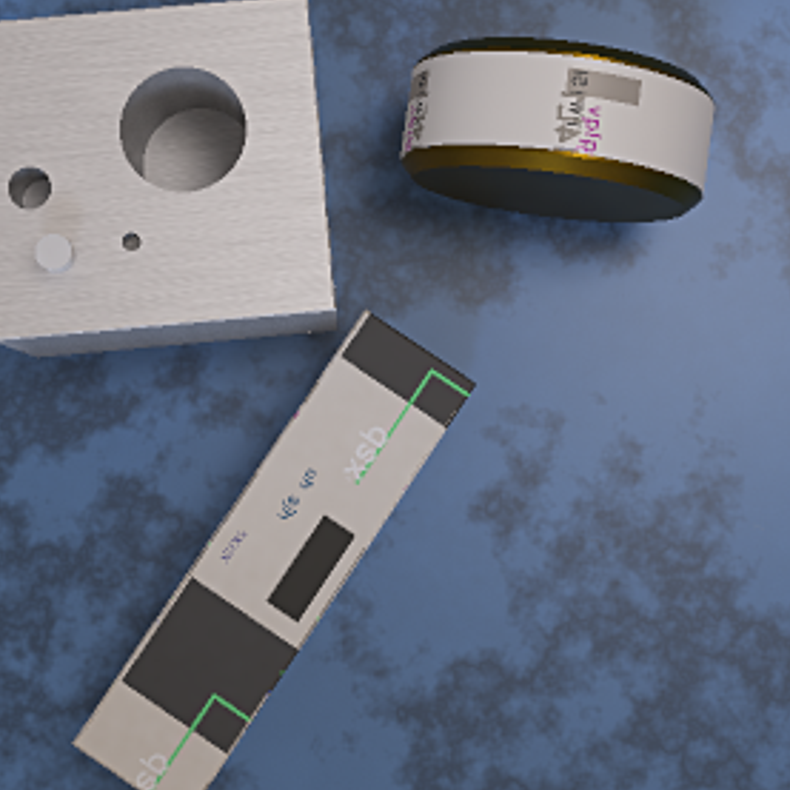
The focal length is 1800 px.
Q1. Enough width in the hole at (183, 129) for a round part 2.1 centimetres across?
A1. yes

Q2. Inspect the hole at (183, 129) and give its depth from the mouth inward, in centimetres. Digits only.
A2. 5.5

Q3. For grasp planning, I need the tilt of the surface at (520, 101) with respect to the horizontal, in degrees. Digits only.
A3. 19

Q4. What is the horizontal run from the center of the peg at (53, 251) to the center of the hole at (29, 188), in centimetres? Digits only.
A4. 2.0

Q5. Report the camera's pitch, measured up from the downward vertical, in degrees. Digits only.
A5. 3

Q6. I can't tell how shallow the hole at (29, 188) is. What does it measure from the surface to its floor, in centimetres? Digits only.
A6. 2.2

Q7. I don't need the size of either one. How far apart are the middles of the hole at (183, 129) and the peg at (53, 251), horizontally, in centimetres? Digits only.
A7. 4.7

